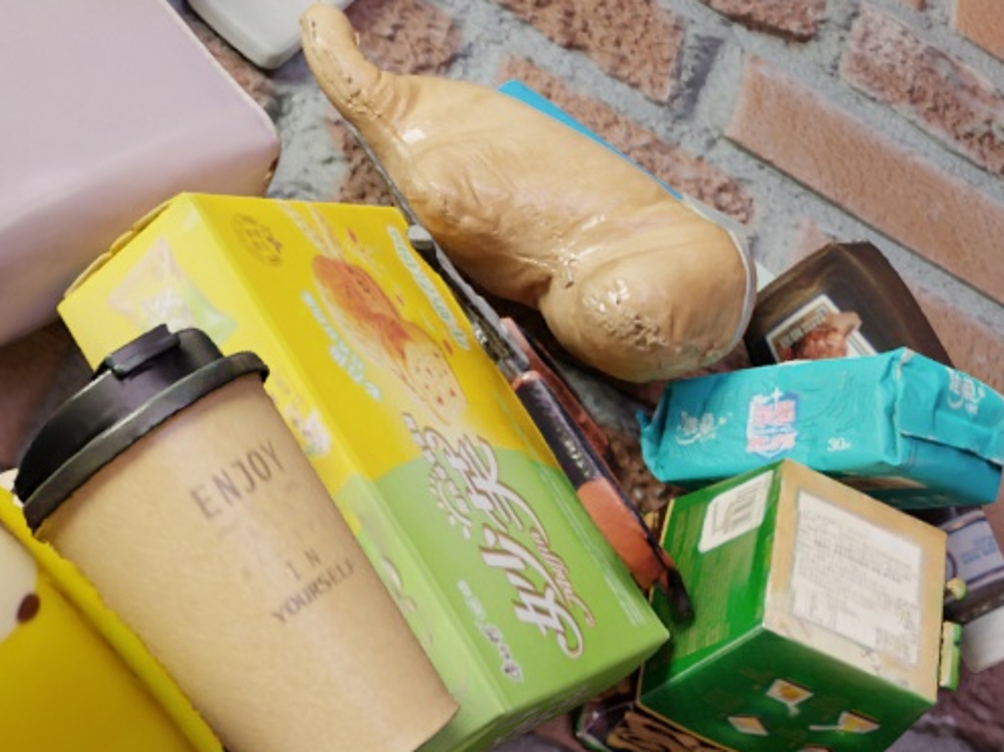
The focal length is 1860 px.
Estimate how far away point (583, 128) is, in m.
0.863
